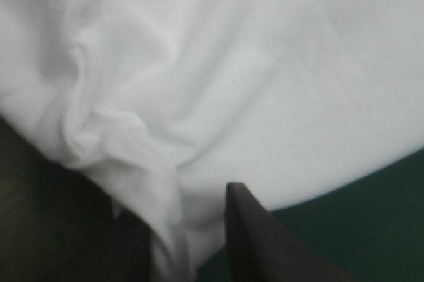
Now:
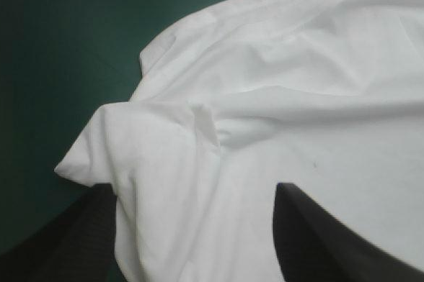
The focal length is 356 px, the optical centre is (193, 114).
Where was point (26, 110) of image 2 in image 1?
out of view
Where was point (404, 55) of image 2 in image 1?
out of view
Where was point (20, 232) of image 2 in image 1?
out of view
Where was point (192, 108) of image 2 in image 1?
out of view
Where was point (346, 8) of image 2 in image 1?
out of view
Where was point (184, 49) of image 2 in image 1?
out of view
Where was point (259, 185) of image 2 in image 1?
out of view
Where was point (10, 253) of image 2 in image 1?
on the gripper
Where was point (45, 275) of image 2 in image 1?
on the gripper
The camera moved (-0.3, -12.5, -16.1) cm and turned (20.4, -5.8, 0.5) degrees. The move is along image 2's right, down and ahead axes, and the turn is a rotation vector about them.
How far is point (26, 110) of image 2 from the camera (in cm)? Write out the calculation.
Same point in image 1: out of view, so can't triangulate
Estimated depth ≈ 33.7 cm
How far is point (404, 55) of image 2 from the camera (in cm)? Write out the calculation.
Same point in image 1: out of view, so can't triangulate
Estimated depth ≈ 36.7 cm
